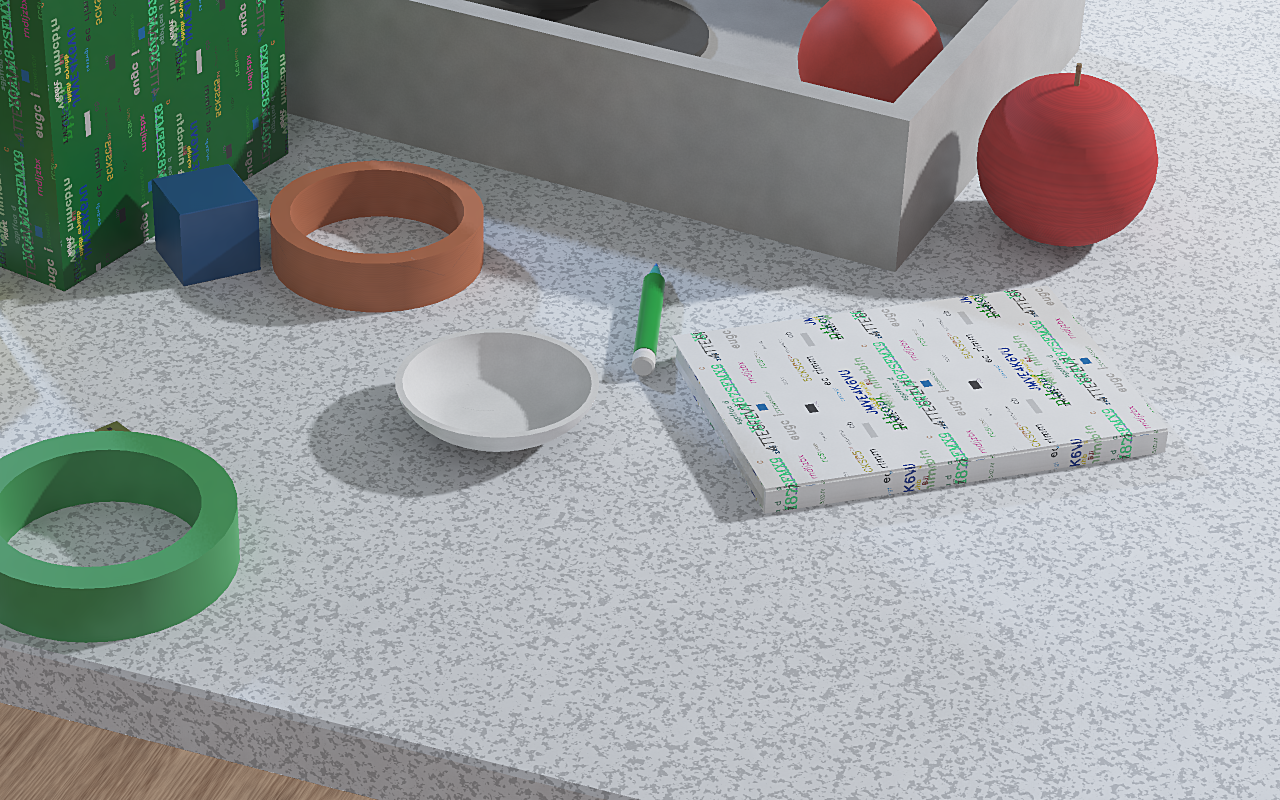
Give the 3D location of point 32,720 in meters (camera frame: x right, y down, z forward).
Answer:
(-0.519, 0.274, 2.480)

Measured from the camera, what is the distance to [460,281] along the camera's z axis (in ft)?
4.127

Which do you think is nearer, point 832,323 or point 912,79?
point 832,323

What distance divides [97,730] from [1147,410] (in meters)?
1.481

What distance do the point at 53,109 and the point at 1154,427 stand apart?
0.470 metres

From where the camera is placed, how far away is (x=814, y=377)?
119.1cm

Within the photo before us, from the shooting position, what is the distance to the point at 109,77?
1228 mm

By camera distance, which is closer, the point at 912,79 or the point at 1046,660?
the point at 1046,660

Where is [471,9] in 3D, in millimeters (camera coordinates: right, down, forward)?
(-77, -179, 1328)

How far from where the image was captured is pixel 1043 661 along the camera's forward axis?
105.4 centimetres

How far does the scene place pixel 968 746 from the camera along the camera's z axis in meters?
1.011

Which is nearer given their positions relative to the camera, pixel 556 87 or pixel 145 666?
pixel 145 666

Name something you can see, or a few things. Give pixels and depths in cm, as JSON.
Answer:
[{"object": "pen", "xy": [648, 323], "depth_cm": 122.5}, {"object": "block", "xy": [206, 224], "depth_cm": 124.5}]

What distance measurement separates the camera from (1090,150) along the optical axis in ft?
4.152

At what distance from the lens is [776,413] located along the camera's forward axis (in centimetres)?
116.7

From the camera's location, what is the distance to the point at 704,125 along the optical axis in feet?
4.252

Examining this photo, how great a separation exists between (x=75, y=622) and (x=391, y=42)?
406 mm

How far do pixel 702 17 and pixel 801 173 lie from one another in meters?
0.237
